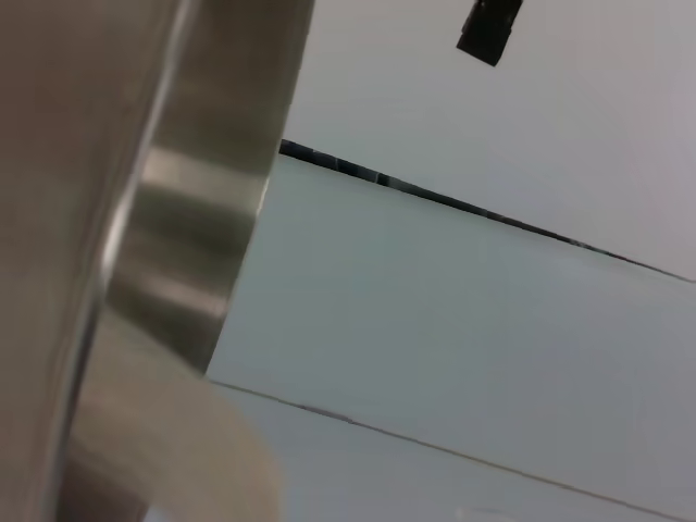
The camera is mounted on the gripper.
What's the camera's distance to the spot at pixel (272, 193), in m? About 0.785 m from the camera.
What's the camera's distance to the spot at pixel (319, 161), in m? About 0.868 m from the camera.
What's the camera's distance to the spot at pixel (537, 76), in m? About 0.777 m from the camera.
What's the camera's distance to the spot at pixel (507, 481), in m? About 0.556 m from the camera.
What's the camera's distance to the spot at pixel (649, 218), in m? About 0.867 m from the camera.
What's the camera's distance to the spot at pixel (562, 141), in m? About 0.820 m from the camera.
